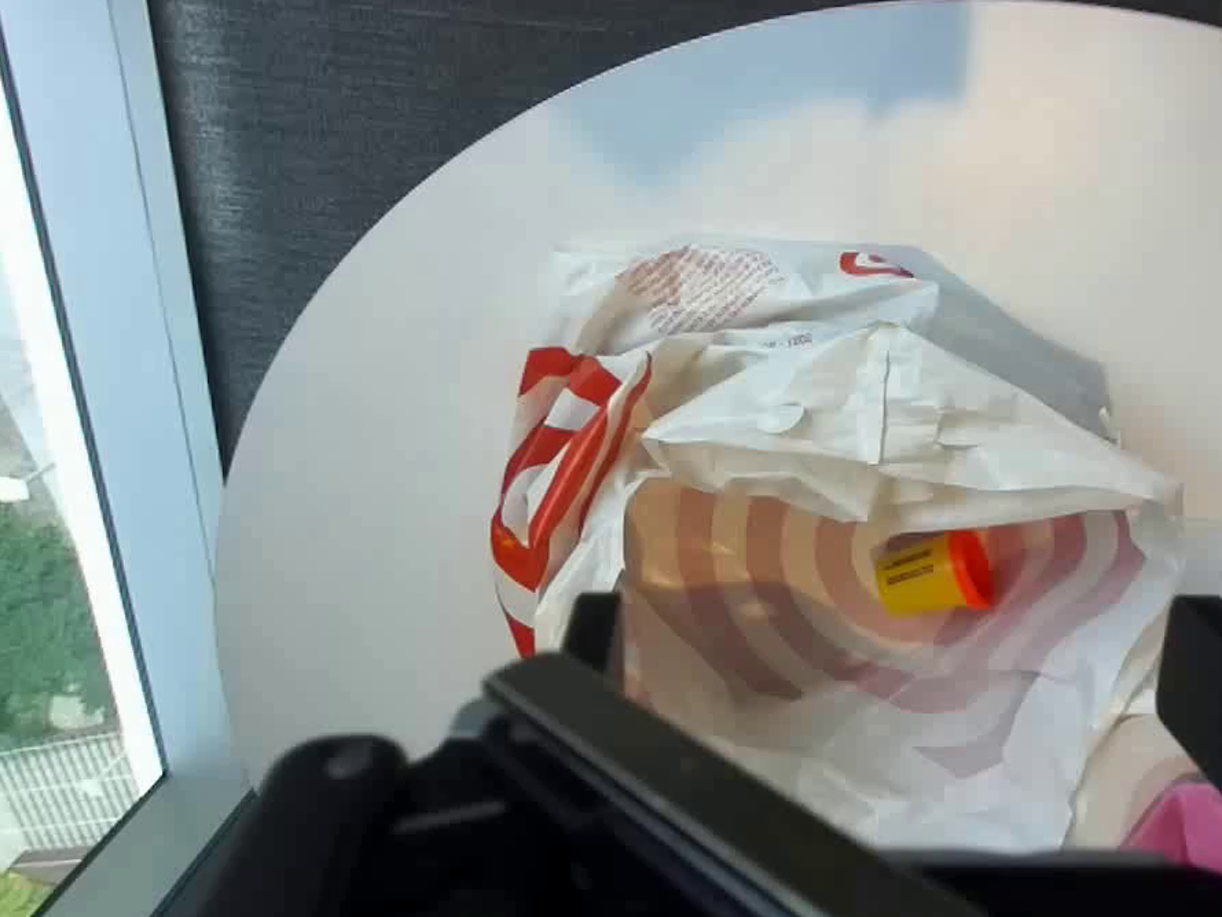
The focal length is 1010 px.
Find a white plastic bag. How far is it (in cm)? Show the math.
Position in the image: (778, 415)
Edges: (534, 349), (1120, 673)
Span in the image = √((1120 − 534)² + (673 − 349)²) = 670 px
True span ≈ 34.8 cm
Distance from the camera = focal length × true span / span in the image = 1010 × 34.8 / 670 = 52.5 cm
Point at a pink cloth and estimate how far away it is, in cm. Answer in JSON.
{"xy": [1193, 831], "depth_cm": 45.5}
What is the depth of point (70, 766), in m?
2.022
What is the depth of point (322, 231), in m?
1.487
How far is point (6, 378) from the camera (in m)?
1.640
